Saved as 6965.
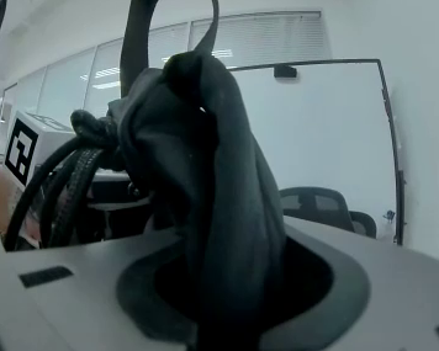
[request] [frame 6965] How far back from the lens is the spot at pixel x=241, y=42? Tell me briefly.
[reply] Approximately 1167 millimetres.
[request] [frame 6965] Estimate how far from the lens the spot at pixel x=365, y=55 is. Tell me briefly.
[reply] Maybe 904 millimetres.
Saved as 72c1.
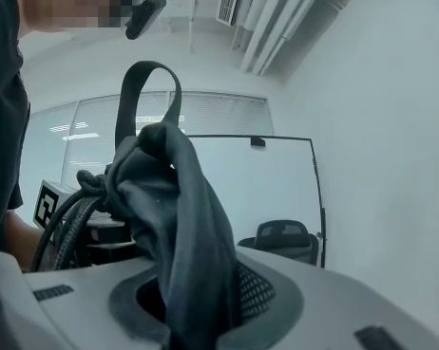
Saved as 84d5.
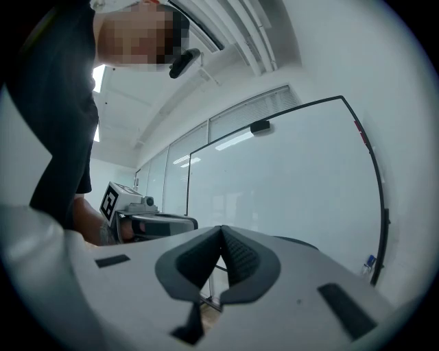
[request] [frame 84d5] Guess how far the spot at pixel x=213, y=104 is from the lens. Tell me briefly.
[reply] About 1413 millimetres.
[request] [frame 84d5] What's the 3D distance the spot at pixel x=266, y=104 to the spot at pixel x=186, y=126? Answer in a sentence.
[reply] They're about 1389 millimetres apart.
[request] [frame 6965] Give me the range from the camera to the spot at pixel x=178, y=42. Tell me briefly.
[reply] Looks like 1291 millimetres.
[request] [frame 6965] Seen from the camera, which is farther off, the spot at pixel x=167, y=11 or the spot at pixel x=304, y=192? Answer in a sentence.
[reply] The spot at pixel x=167, y=11 is further.
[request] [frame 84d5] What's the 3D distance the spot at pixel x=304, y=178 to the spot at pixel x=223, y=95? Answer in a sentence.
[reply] They're about 1554 millimetres apart.
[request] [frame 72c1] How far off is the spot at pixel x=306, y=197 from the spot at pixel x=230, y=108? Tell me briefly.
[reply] Best guess: 1131 millimetres.
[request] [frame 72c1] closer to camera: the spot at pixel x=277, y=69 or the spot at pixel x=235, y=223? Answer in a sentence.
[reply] The spot at pixel x=235, y=223 is closer.
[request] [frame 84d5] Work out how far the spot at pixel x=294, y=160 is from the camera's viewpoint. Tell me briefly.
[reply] Somewhere near 420 millimetres.
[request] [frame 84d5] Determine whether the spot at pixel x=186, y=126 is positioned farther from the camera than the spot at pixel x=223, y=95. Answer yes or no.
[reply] yes
